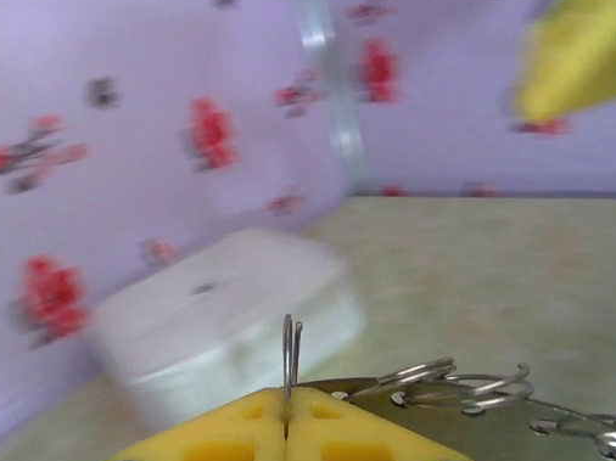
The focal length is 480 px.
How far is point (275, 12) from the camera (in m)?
0.822
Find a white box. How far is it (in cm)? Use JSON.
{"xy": [188, 338], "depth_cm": 45.1}
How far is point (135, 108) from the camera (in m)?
0.670
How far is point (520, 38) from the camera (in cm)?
66.3
